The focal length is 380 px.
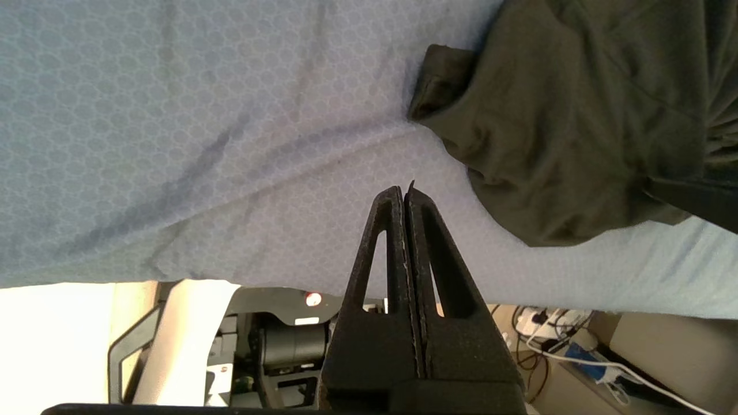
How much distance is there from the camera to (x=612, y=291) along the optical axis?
414mm

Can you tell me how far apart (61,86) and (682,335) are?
1425 mm

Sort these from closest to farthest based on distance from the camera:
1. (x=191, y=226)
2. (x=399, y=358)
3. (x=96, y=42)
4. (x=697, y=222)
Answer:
(x=399, y=358)
(x=96, y=42)
(x=191, y=226)
(x=697, y=222)

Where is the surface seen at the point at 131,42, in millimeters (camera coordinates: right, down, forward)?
(-103, -71, 161)

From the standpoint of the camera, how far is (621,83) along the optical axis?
0.254 meters

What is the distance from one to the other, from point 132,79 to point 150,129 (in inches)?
0.89

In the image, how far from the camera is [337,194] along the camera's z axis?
231mm

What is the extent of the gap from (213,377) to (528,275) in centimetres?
56.2

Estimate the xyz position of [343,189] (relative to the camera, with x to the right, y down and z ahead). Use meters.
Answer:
(-0.017, -0.012, 0.230)

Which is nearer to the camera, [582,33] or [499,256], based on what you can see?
[582,33]

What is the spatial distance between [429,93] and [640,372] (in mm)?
1373

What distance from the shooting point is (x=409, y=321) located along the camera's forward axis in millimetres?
80

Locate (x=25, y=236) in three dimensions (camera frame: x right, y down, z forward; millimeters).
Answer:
(-169, 13, 181)

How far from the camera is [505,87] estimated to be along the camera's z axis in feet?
0.717

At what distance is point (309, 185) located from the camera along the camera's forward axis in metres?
0.220

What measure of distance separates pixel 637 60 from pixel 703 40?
42 millimetres

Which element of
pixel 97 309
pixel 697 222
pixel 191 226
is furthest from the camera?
pixel 97 309

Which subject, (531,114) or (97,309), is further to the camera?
(97,309)

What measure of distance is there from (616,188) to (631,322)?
119.8 cm

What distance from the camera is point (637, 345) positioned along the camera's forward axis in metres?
1.181

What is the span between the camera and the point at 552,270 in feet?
1.150

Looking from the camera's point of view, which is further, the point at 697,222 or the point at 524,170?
the point at 697,222

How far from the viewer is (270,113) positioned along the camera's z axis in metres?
0.193
